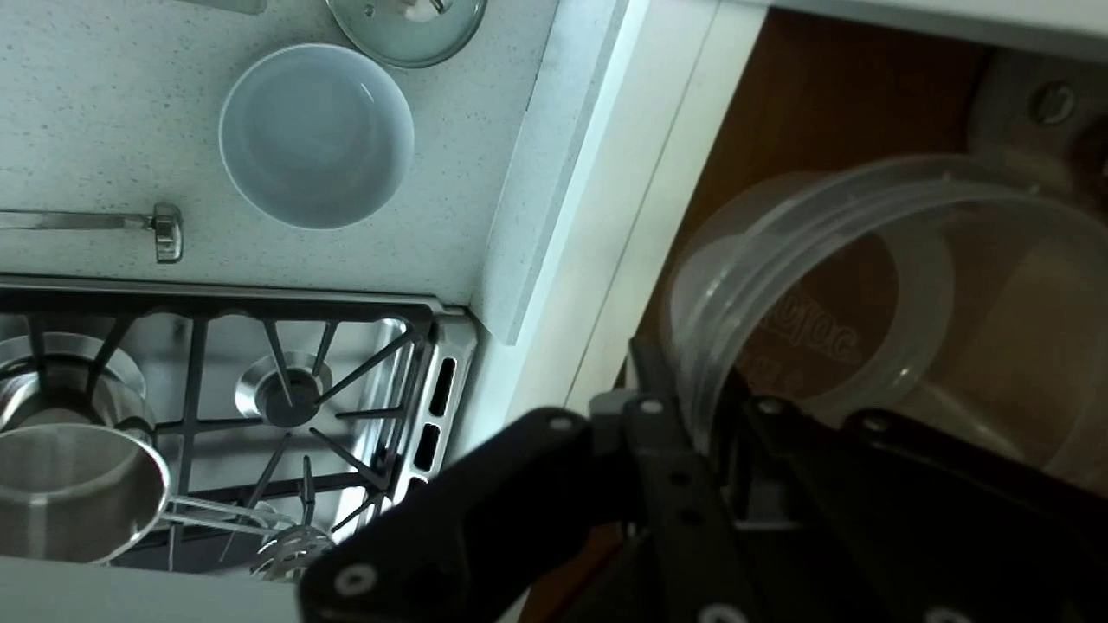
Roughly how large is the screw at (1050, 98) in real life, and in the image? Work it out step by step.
Real size ≈ 1.4 cm
Edges: (1047, 83), (1056, 124)
Apparent size = √((1056 − 1047)² + (124 − 83)²) = 42 px
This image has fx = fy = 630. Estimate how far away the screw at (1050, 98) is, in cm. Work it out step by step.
Depth = focal length × real size / apparent size = 630 × 1.4 / 42 = 21.0 cm
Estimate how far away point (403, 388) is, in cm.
84.8
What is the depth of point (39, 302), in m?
0.567
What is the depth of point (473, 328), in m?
0.853
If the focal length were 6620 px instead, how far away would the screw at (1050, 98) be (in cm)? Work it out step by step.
Depth = focal length × real size / apparent size = 6620 × 1.4 / 42 = 220.7 cm
